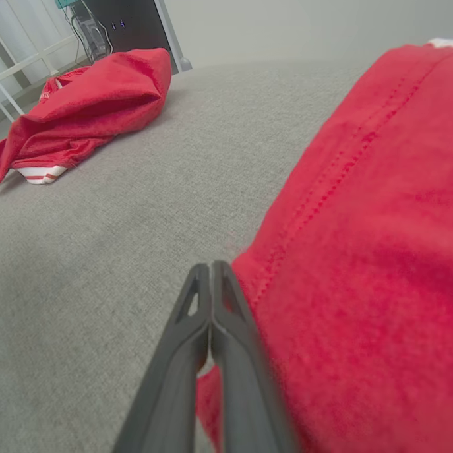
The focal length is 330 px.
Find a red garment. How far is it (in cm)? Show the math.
Pixel: (106, 104)
Edge pixels: (59, 90), (93, 150)
Apparent size = √((93 - 59)² + (150 - 90)²) = 69 px
True size ≈ 6.4 cm
Depth = focal length · true size / apparent size = 330 · 6.4 / 69 = 30.6 cm
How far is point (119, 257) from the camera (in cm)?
17.9
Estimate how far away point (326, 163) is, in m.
0.102
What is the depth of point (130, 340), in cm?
13.7
